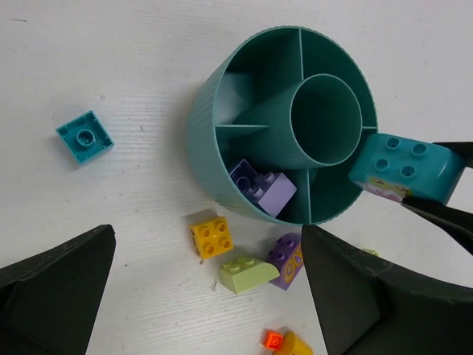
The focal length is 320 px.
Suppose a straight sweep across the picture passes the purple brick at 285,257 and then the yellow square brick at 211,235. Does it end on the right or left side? Left
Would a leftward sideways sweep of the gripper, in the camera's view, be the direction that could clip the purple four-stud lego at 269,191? No
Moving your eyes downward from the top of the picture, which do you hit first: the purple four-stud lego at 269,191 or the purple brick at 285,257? The purple four-stud lego
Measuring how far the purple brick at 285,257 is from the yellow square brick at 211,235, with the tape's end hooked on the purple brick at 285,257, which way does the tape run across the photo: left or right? Left
